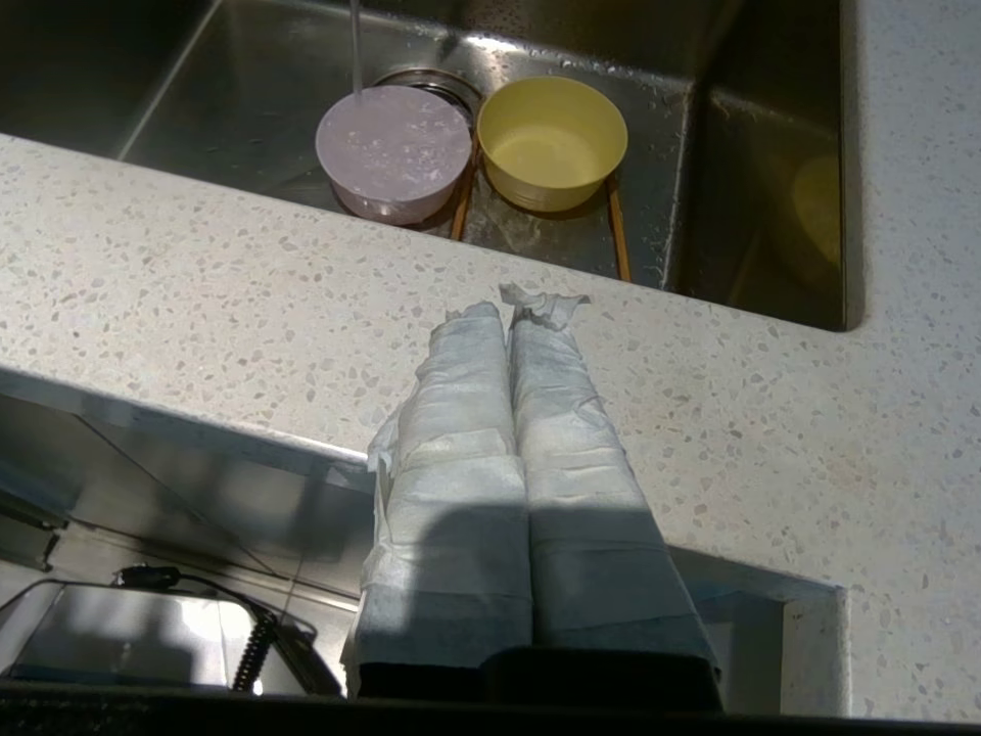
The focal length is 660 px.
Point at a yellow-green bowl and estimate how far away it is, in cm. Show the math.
Location: (551, 126)
Edges: (485, 159), (625, 124)
Apparent size = sqrt((625 - 485)**2 + (159 - 124)**2) = 144 px
Actual size ~ 11.5 cm
Depth = focal length * actual size / apparent size = 660 * 11.5 / 144 = 52.7 cm
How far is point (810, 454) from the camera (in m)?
0.224
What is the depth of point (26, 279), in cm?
25.4
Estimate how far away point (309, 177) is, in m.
0.559
